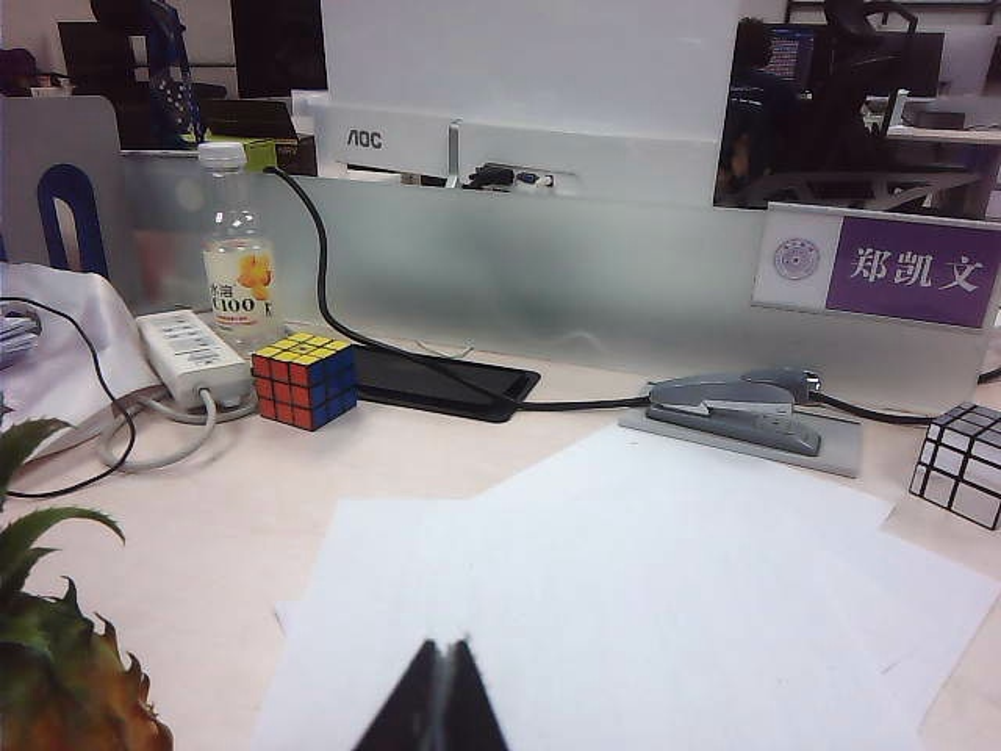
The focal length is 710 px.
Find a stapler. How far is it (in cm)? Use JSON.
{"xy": [745, 407], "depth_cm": 56.5}
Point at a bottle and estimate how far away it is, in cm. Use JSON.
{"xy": [238, 249], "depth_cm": 67.4}
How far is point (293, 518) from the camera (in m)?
0.47
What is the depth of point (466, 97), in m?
0.84
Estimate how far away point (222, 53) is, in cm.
486.9
